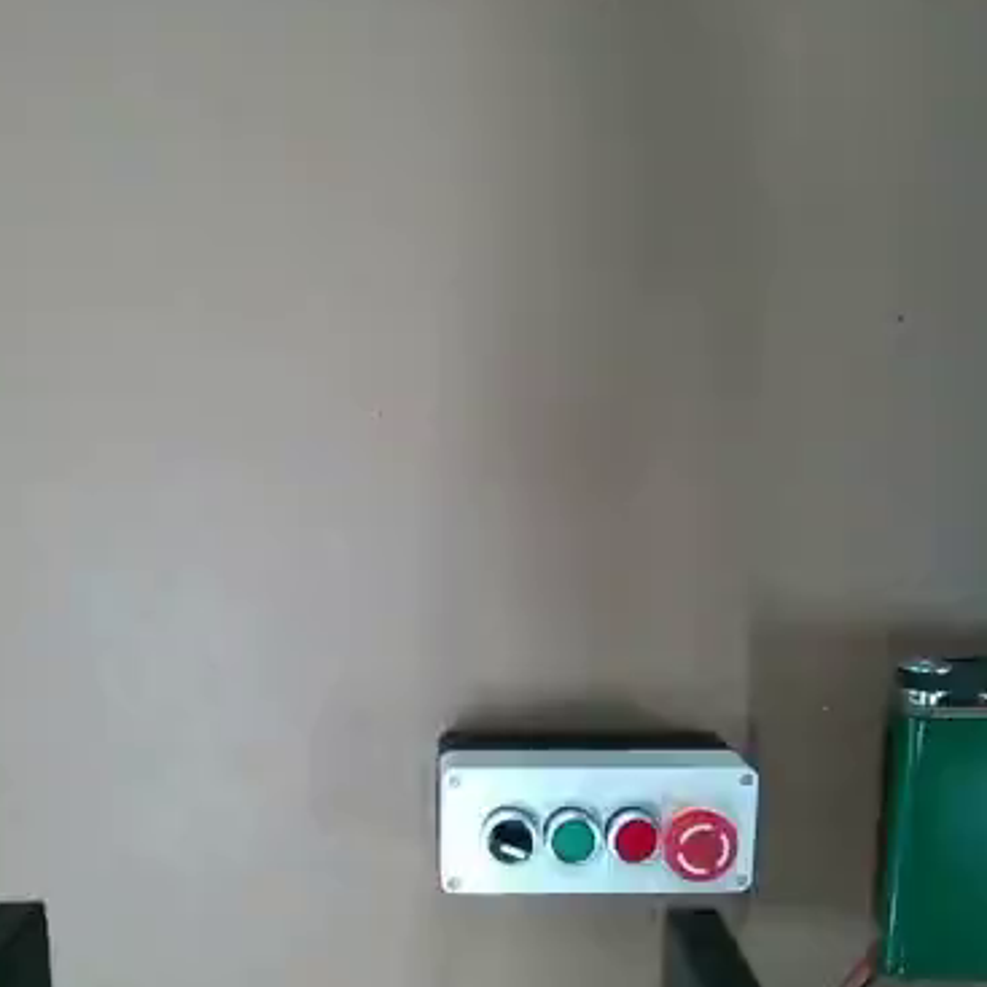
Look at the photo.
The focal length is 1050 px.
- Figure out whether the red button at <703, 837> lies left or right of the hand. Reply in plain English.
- With the gripper as reference, the red button at <703, 837> sits to the right.
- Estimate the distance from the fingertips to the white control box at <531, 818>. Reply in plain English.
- Measured at the fingertips, my distance to the white control box is 16.2 in.
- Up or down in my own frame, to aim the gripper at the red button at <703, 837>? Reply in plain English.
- In gripper coordinates, pointing straight at the red button at <703, 837> requires the gripper to move down.
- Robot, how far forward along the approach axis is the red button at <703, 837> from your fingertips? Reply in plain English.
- Depth-wise, along the approach, the red button at <703, 837> lies in front of the fingers by 14.9 in.
